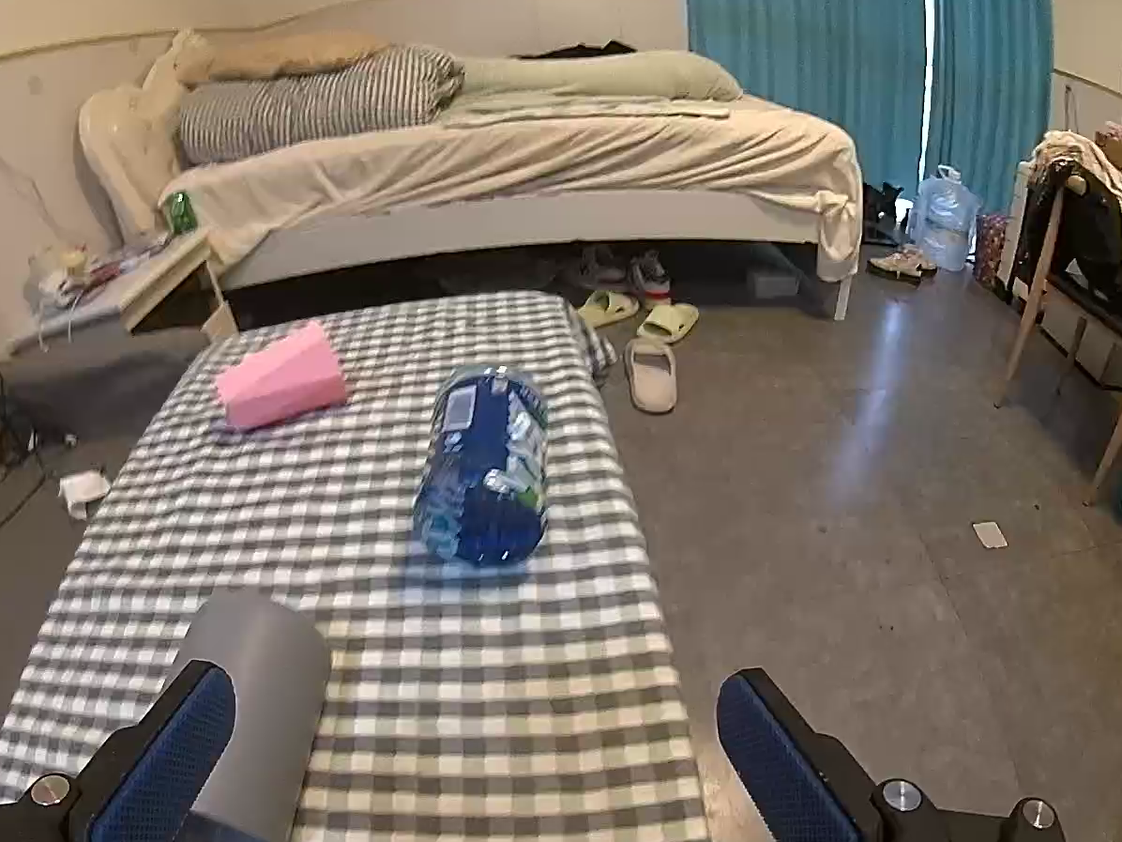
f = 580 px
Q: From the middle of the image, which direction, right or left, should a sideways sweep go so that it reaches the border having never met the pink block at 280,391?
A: right
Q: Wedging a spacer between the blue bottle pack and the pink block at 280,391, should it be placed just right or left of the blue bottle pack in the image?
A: left
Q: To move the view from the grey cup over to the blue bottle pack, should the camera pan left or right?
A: right
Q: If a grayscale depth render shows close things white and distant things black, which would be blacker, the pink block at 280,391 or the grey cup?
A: the pink block
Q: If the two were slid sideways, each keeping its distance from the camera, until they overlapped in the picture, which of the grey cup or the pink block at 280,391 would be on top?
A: the grey cup
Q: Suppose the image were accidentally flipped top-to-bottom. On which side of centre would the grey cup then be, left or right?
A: left
